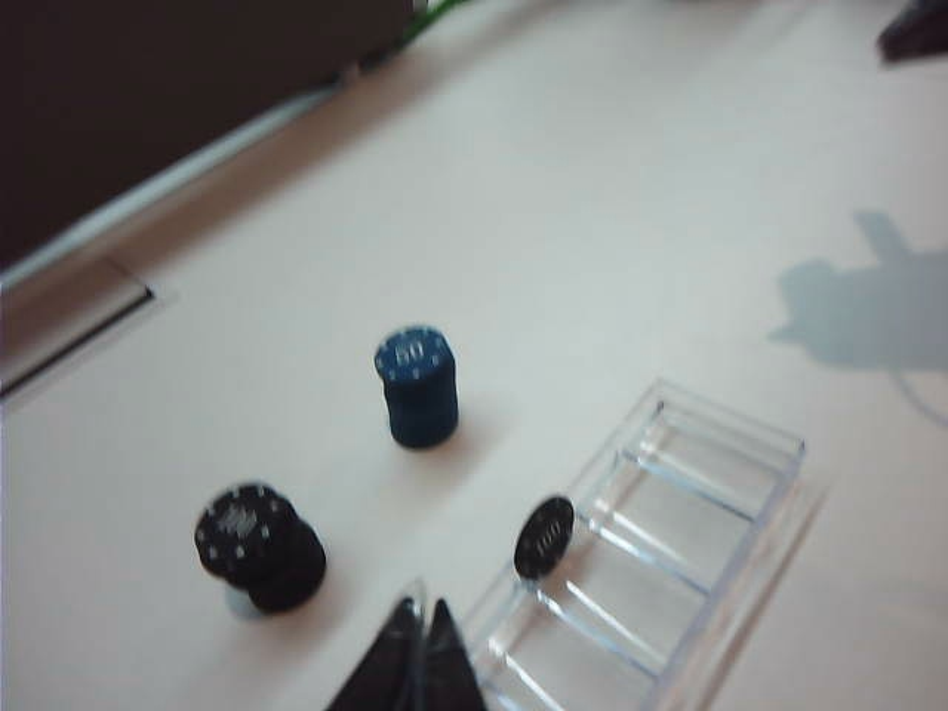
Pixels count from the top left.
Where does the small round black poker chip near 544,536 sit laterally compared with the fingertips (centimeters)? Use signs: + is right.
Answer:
3.3
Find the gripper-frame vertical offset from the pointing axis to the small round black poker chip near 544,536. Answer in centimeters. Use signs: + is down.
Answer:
12.9
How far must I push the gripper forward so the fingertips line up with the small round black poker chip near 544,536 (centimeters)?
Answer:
15.2
